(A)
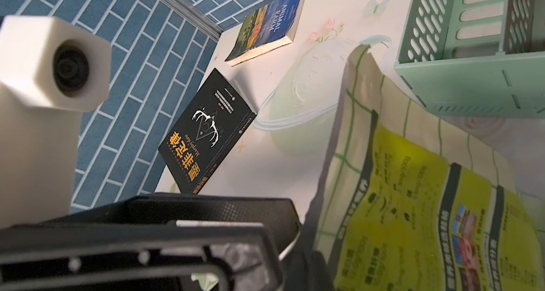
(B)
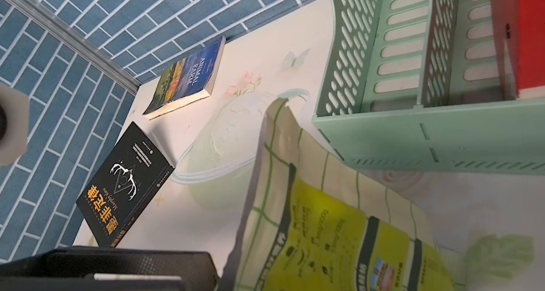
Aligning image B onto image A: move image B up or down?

up

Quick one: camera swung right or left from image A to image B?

right

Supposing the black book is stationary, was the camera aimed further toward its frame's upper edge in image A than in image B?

no

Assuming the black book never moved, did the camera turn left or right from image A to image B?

right

